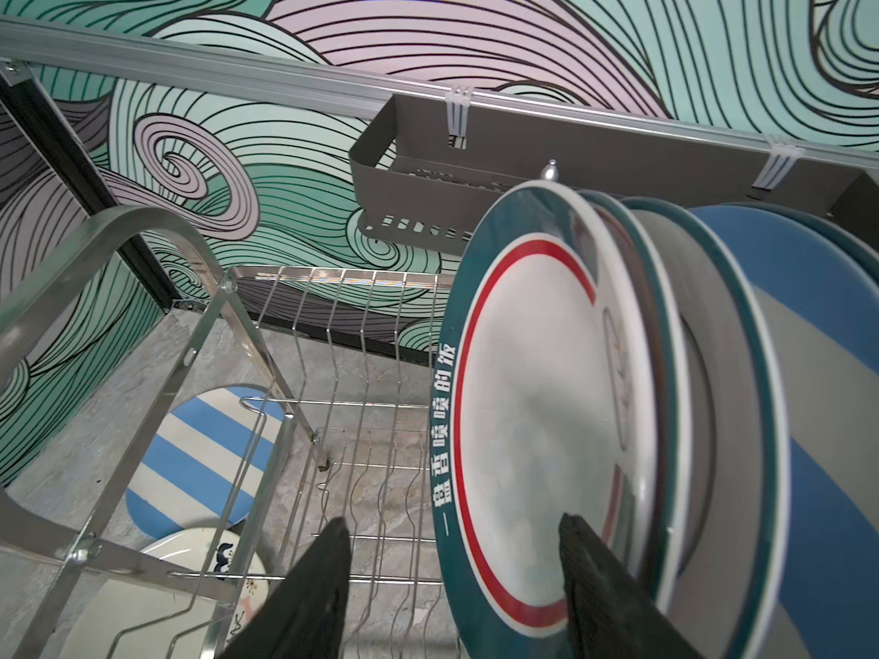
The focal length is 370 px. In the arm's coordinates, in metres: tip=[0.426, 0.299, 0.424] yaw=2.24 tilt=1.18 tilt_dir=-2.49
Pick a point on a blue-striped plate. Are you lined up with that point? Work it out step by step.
Blue-striped plate: pixel (851, 426)
Going straight down, the gripper lands at: (431, 638)
Error right in the picture ≈ 0.110 m
Error up in the picture ≈ 0.021 m
Picture right, in the arm's axes = (cos(yaw), sin(yaw)) = (cos(2.24), sin(2.24)) = (-0.620, 0.784)
Picture up, in the arm's axes = (-sin(yaw), cos(yaw)) = (-0.784, -0.620)
Move = error right × picture right + error up × picture up = 0.110 × (-0.620, 0.784) + 0.021 × (-0.784, -0.620) = (-0.085, 0.073) m
New position = tip + move = (0.426, 0.299) + (-0.085, 0.073) = (0.341, 0.372) m
Length of the move = √((-0.085)² + 0.073²) = 0.112 m
Lined up (within 0.02 m)? 0.112 ≥ 0.02, so no
